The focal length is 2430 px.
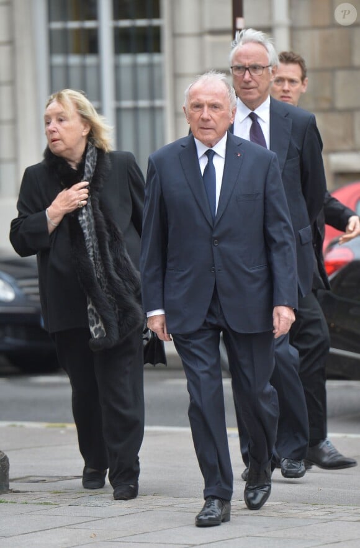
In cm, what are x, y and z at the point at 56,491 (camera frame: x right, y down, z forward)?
(-57, 101, 1127)

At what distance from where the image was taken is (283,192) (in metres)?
9.92

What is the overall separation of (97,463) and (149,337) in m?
0.75

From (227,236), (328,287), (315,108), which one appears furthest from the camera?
(315,108)

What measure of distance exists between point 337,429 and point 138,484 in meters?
4.92

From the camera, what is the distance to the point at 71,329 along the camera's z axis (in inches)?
440

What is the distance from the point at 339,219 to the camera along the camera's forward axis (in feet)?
43.3

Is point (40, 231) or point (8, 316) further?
point (8, 316)

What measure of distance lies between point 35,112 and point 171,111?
1.88 metres

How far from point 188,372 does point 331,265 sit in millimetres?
6571

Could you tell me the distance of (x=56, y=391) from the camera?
20.5 meters

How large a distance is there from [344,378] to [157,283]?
7.18 m

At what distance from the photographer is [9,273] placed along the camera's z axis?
75.3ft

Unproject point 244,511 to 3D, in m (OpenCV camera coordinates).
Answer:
(0.27, 0.97, 9.98)

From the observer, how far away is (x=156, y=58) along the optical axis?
33.7 m

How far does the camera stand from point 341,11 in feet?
108

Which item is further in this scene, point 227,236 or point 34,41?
point 34,41

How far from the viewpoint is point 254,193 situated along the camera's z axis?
9.79m

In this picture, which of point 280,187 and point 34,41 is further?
point 34,41

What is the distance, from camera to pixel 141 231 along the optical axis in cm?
1162

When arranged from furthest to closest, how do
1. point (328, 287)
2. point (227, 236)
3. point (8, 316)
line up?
point (8, 316) > point (328, 287) > point (227, 236)

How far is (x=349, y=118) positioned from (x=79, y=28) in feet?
14.2

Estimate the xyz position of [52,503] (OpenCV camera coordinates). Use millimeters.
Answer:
(-548, 984, 10446)
